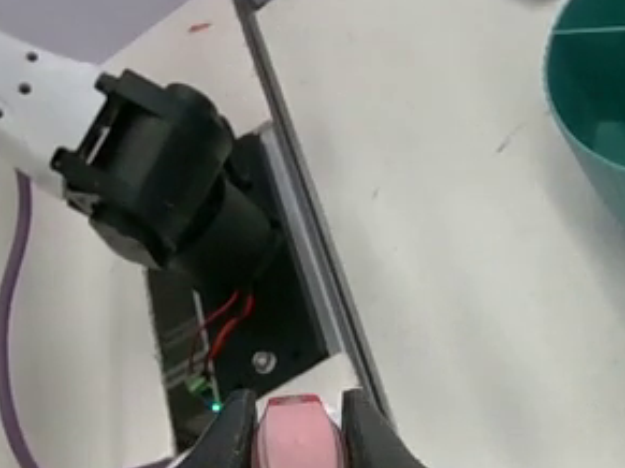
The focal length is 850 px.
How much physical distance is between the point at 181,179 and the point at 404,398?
0.531 feet

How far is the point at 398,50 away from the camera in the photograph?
1.894ft

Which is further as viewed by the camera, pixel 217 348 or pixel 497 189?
pixel 217 348

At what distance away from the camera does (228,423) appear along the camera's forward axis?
121mm

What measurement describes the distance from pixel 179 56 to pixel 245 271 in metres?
0.258

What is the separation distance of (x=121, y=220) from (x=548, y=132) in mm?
239

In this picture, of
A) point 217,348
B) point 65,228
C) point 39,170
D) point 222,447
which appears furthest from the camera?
point 65,228

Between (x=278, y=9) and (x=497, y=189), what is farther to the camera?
(x=278, y=9)

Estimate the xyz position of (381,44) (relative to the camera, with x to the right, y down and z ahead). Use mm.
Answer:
(47, -130, 591)

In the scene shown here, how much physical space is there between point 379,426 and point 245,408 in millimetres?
21

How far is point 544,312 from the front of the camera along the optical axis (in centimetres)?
42.1

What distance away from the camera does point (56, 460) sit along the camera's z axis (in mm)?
548

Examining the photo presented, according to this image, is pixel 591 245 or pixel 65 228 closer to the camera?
pixel 591 245

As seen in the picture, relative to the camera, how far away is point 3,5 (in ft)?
2.296

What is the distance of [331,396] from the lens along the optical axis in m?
0.452

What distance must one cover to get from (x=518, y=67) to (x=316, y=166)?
142 millimetres

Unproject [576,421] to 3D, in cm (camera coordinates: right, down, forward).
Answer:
(12.1, 8.6, 38.4)

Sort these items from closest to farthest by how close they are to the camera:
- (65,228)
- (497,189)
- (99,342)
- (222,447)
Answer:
(222,447)
(497,189)
(99,342)
(65,228)

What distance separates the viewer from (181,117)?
43.5 centimetres

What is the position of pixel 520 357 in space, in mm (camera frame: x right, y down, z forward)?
(103, 61, 415)

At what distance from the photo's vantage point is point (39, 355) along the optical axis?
610 millimetres

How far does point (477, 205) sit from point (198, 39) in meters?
0.320

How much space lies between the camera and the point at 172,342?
1.788ft
